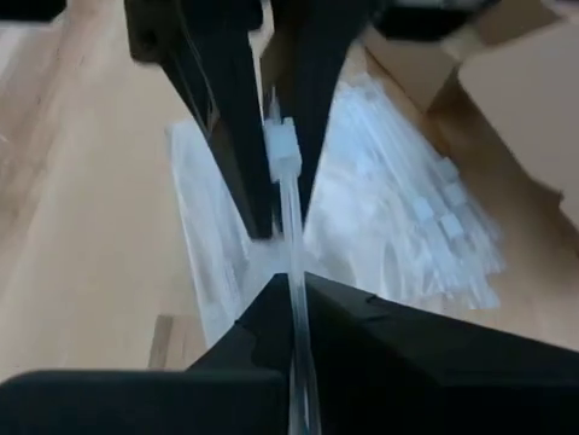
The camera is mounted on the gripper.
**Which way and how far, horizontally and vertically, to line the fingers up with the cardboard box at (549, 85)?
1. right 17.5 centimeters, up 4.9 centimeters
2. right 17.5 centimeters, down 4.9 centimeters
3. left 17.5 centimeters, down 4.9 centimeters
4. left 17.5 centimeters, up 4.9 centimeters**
1.

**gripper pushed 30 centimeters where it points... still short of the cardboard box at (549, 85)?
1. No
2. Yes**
1.

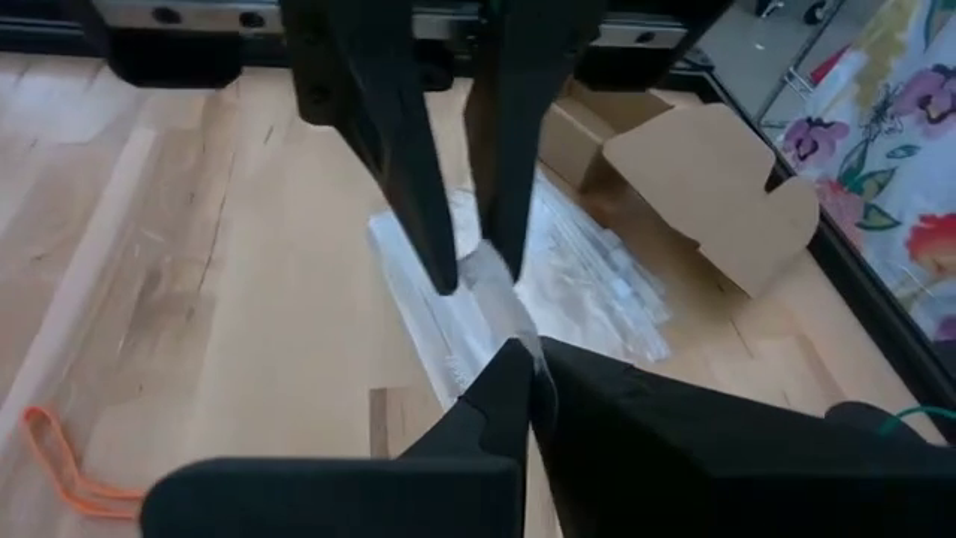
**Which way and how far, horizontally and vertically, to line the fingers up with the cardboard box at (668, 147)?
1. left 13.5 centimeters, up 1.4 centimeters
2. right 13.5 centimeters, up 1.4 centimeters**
2.

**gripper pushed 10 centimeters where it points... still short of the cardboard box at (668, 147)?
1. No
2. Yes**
2.

